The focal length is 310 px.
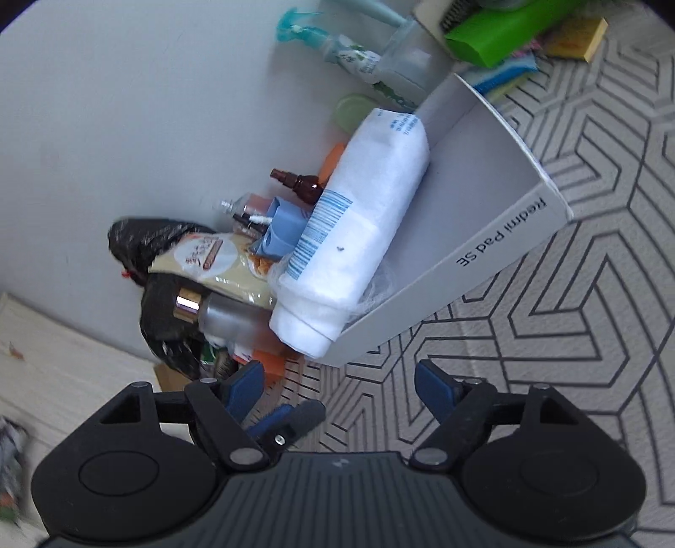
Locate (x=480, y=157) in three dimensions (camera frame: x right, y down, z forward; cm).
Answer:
(10.9, -10.2, 21.0)

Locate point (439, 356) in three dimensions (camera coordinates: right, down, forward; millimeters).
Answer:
(66, 43, 195)

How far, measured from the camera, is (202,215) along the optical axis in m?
0.509

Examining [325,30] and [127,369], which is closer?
[325,30]

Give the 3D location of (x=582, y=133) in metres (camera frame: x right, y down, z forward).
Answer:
(0.148, -0.096, 0.130)

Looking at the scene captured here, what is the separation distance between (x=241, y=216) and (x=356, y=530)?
0.447 meters

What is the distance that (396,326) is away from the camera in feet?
0.765

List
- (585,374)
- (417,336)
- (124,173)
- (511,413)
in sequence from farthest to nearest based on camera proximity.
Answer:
(124,173) → (417,336) → (585,374) → (511,413)

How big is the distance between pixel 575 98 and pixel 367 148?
18.3 centimetres

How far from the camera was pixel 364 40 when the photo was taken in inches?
11.03

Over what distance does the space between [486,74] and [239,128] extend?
33.5cm

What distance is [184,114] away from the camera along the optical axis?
367 millimetres

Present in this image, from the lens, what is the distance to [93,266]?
611mm

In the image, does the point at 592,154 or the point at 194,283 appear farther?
the point at 194,283

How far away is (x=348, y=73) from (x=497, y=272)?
0.321m

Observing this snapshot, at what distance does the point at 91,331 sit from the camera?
87.6 centimetres

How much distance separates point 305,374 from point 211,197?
1.078ft

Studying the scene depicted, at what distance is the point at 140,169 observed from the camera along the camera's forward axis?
16.87 inches

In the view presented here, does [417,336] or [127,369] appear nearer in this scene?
[417,336]

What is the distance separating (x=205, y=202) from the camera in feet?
1.602

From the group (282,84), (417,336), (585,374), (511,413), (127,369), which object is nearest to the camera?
(511,413)

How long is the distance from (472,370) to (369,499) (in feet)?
0.470

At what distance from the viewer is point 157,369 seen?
2.017ft
